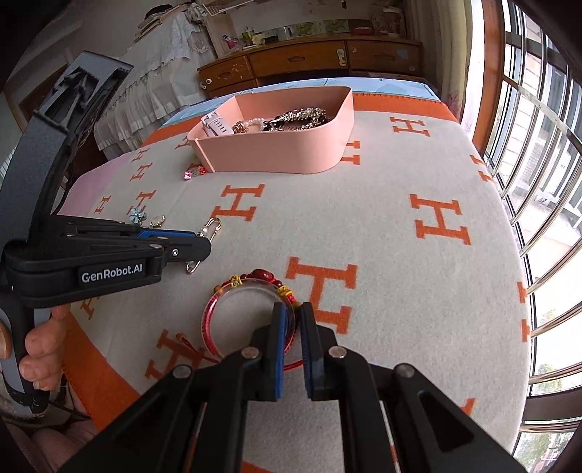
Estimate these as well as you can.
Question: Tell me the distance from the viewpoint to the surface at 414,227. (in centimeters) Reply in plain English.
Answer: The distance from the camera to the surface at 414,227 is 14.3 cm.

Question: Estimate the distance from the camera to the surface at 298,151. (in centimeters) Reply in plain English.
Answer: The camera's distance to the surface at 298,151 comes out to 17.6 cm.

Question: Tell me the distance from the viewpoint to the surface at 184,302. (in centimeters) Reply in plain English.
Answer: Measured from the camera, the surface at 184,302 is 15.3 cm away.

